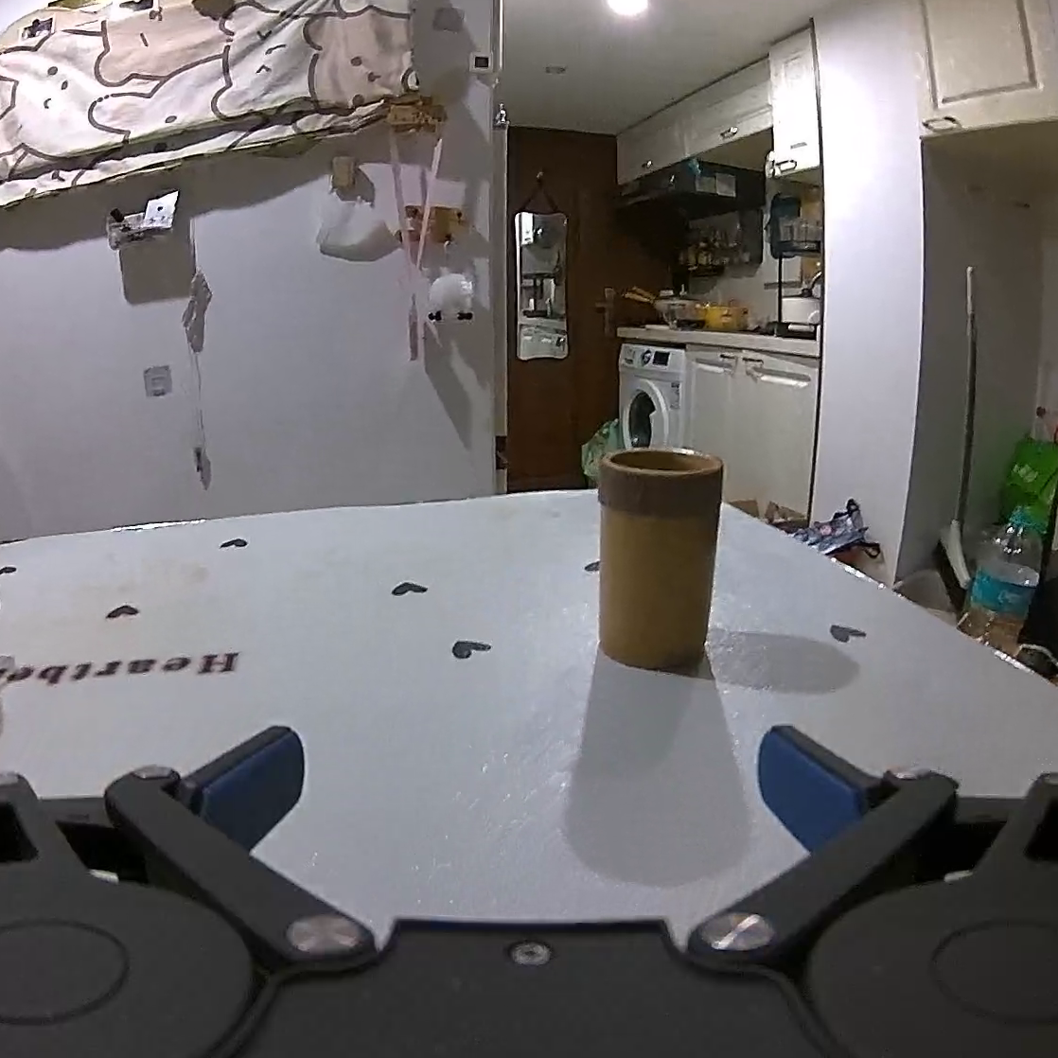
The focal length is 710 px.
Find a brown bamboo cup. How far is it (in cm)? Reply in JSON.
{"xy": [661, 501], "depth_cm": 37.7}
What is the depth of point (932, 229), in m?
1.42
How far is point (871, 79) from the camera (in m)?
1.42
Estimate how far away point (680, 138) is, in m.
2.62
